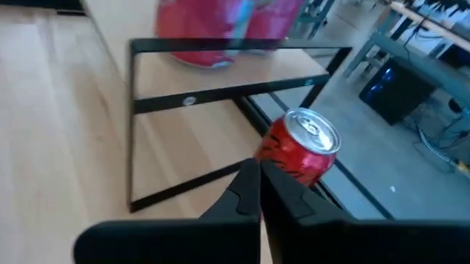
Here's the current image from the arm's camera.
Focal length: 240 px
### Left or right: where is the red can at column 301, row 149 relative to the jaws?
right

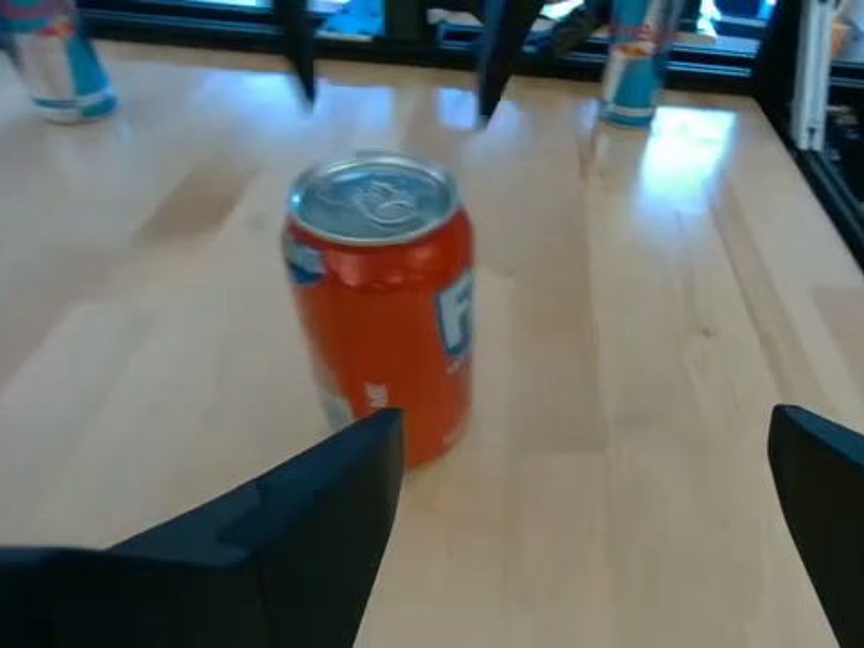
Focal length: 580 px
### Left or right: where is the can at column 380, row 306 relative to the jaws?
left

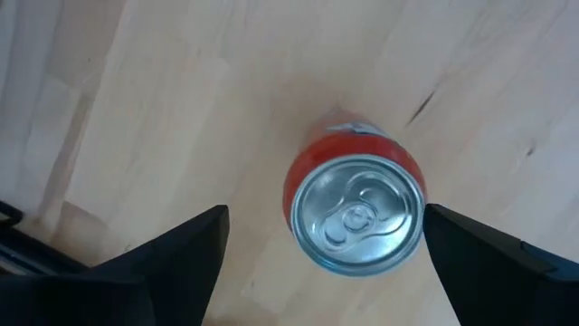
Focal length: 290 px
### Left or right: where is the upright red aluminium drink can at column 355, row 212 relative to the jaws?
right

